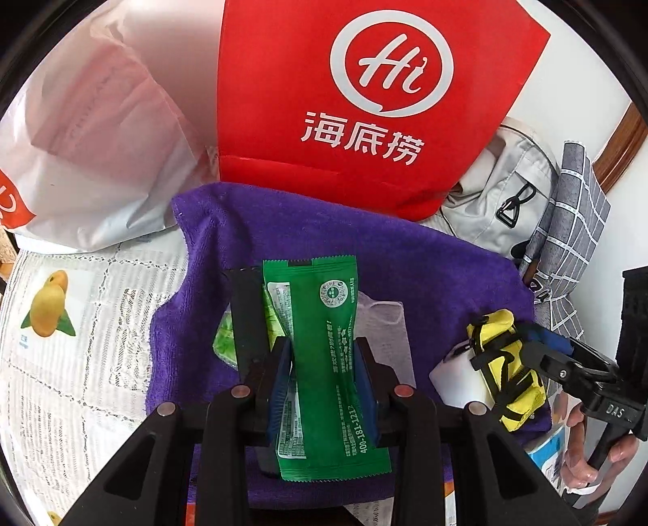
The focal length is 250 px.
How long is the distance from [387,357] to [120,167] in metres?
0.229

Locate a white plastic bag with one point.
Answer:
[93, 142]

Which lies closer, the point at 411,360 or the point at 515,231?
the point at 411,360

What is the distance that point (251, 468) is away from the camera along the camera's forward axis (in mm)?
108

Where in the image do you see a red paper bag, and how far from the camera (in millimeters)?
[365,101], 137 millimeters

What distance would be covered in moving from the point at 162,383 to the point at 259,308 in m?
0.074

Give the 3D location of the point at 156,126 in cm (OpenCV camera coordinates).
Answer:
(-11.5, -10.8, 12.0)

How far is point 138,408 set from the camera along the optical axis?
11.8 cm

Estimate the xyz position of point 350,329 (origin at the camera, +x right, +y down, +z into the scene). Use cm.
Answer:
(1.5, 2.4, 12.5)

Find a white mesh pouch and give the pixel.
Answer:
(381, 320)

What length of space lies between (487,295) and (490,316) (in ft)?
0.245

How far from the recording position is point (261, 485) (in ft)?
0.323

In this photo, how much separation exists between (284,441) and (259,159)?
196mm

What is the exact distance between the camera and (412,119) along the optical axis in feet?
0.485

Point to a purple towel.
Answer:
(425, 259)

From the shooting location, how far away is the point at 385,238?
0.693 feet

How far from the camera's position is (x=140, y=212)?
14.7cm

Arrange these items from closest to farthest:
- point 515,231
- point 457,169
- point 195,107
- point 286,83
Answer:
point 286,83
point 195,107
point 457,169
point 515,231

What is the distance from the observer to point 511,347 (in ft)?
0.469

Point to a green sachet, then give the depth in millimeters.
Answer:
(328, 364), 114 millimeters

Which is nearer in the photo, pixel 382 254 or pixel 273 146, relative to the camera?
pixel 273 146

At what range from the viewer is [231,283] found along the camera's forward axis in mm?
151
